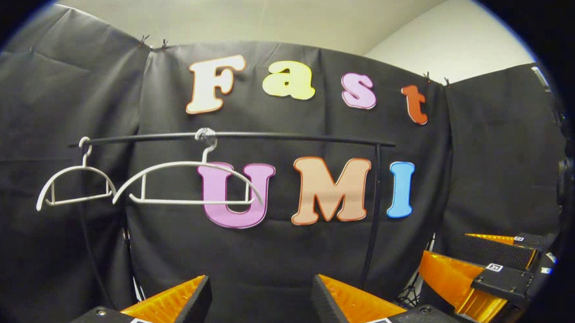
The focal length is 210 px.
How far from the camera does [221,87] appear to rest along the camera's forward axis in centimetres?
81.7

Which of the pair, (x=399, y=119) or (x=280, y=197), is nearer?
(x=280, y=197)

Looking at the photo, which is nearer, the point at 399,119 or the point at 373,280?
the point at 373,280

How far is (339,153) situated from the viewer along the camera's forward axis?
2.701 feet

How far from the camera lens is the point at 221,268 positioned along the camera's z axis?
68.9 cm

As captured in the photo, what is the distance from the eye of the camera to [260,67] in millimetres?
852

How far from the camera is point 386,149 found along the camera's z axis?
86.0 centimetres

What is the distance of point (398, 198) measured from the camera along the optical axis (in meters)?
0.841

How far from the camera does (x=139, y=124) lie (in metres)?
0.753

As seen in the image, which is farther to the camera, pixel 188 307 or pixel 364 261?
pixel 364 261

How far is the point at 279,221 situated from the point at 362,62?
0.953 m

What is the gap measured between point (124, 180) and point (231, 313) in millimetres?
804

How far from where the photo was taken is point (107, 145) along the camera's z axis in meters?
0.564

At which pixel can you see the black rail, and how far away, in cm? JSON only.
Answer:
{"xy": [302, 137], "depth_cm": 49.2}

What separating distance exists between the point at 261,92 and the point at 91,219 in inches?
34.32

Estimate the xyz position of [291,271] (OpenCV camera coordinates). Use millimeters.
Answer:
(26, 502, 737)

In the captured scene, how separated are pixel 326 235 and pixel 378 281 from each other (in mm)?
417

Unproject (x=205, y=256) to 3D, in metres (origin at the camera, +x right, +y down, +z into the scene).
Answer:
(-0.317, 0.418, 0.688)
